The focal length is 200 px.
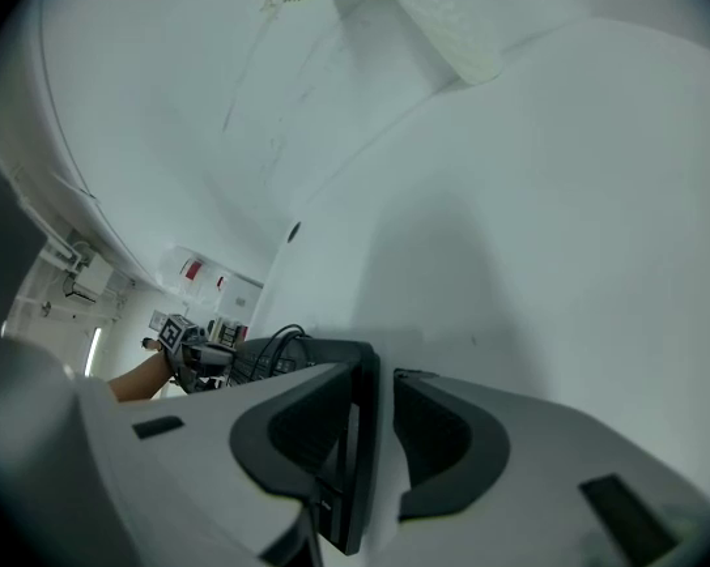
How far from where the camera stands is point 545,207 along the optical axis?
0.087 metres

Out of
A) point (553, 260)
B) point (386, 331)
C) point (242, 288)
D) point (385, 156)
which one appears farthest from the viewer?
point (242, 288)

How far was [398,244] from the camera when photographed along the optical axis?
0.596 ft

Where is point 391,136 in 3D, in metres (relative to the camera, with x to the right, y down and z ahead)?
(0.062, -0.260, 0.292)

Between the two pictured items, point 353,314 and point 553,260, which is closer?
point 553,260

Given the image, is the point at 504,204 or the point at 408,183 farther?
the point at 408,183

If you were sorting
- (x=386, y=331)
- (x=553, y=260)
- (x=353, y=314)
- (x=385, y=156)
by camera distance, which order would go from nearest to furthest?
1. (x=553, y=260)
2. (x=386, y=331)
3. (x=353, y=314)
4. (x=385, y=156)

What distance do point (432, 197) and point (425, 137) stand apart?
0.122m

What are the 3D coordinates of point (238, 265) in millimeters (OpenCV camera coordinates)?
(-736, -104, 1159)

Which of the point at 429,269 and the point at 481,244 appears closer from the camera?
the point at 481,244

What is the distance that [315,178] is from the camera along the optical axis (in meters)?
0.470

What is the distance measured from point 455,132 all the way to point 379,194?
0.120 meters

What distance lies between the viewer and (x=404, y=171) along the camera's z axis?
8.55 inches

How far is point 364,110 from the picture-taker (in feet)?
0.968

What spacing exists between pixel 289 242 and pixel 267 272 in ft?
2.267

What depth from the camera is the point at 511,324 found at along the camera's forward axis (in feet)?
0.299

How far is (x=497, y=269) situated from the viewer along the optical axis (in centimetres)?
10.6

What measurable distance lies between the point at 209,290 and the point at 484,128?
5.308 ft

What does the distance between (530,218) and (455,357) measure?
101mm

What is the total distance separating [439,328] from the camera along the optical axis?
0.411 ft

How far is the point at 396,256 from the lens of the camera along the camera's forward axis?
17.8 centimetres

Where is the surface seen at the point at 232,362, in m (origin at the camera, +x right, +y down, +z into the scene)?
(-0.274, 0.178, 0.393)
